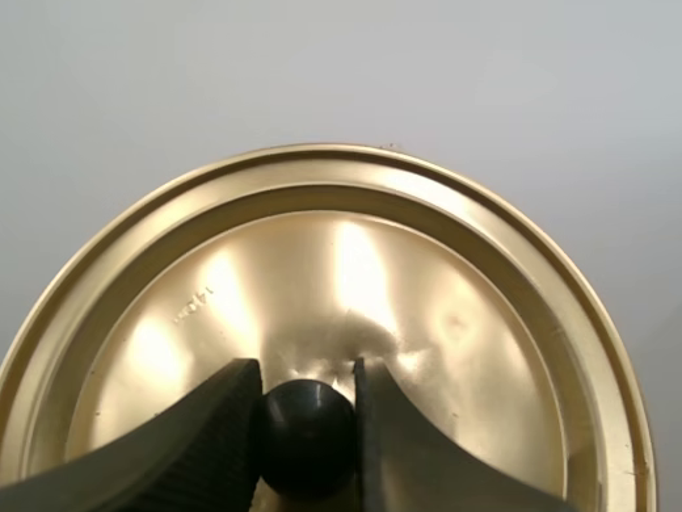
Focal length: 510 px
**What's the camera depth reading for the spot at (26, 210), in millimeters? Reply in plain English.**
It's about 483 mm away.

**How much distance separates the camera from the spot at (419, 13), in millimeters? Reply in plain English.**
It's roughly 525 mm from the lens.

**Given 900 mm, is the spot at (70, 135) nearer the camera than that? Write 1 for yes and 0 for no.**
1

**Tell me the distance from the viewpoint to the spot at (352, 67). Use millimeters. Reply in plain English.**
The spot at (352, 67) sits about 522 mm away.

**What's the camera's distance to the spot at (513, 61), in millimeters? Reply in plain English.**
525 mm, roughly.

